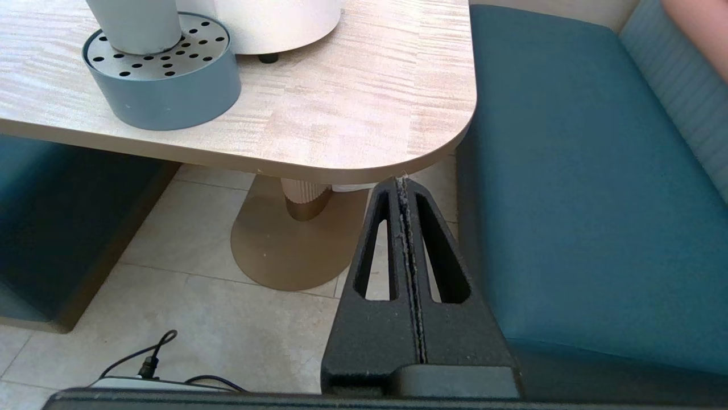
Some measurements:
Prompt: Estimate the true distance between the spot at (5, 200) and the spot at (103, 210).
Options: 24 cm | 53 cm
Response: 24 cm

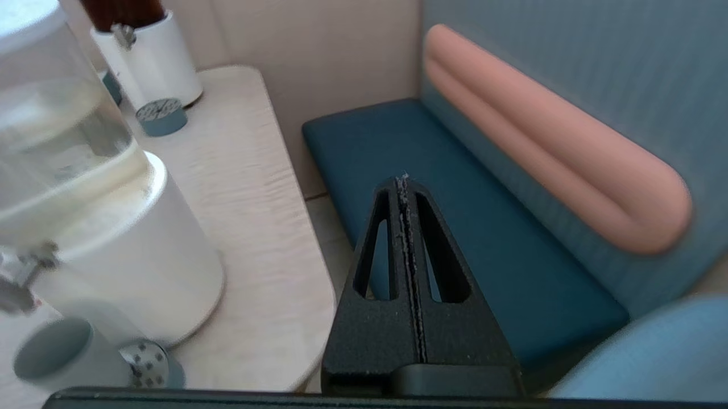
Prompt: Estimate the true distance between the spot at (548, 334) and the spot at (211, 201).
Options: 82 cm | 143 cm
Response: 82 cm

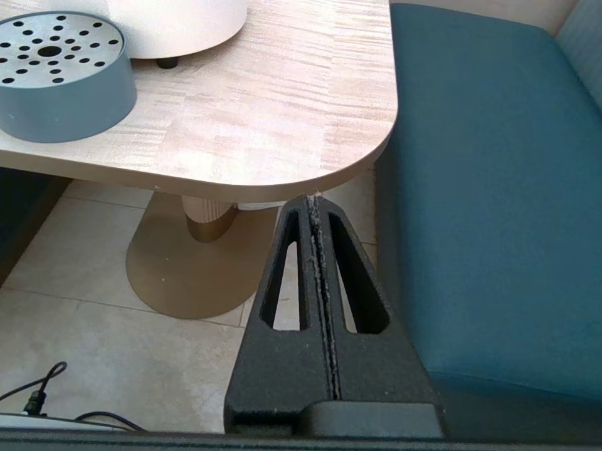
Prompt: Estimate the true distance between the spot at (293, 42) and the spot at (533, 82).
Options: 86 cm | 160 cm | 297 cm
Response: 86 cm

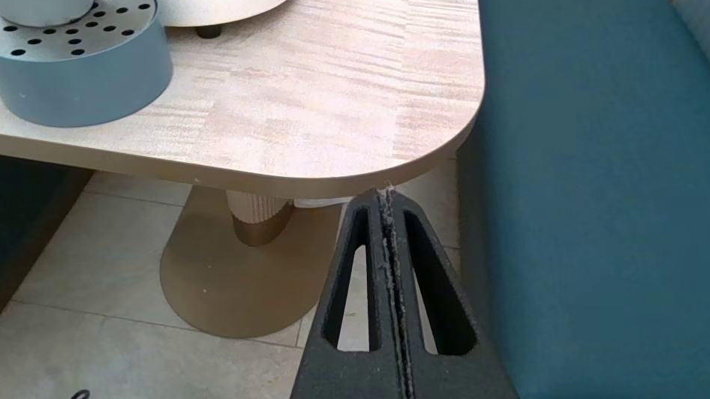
Prompt: Estimate the true distance between the spot at (603, 396) and the spot at (488, 159).
Options: 41 cm | 76 cm
Response: 41 cm

